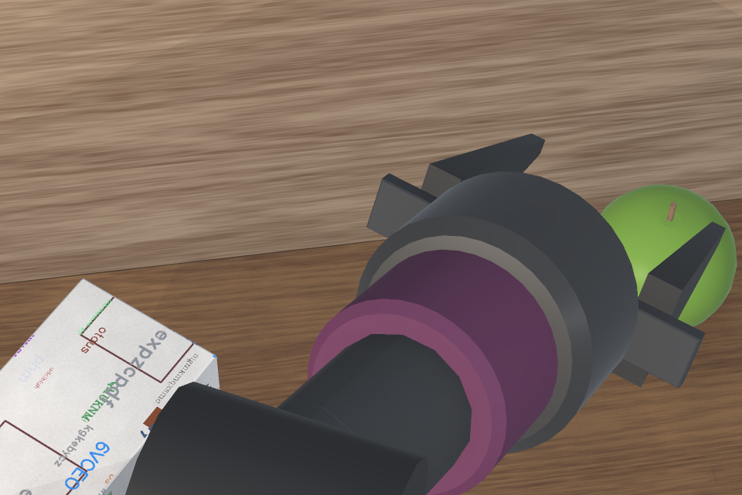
**Question:** I want to know how far the point at x=28, y=391 is from the camera. No need to be exact. Answer in a sentence.
**Answer:** I'd say 73 cm.

**Question:** how far is the point at x=641, y=223 from the point at x=98, y=177 in real life
No need to be exact. Tell me briefly.
**Answer:** Close to 37 cm.

**Question:** What distance is the point at x=117, y=339 from the camera at? No need to be exact. Tell me briefly.
**Answer:** Depth: 74 cm.

**Question:** How far does the camera sit from the point at x=169, y=162? No need to be exact. Tell me briefly.
**Answer:** Close to 107 cm.

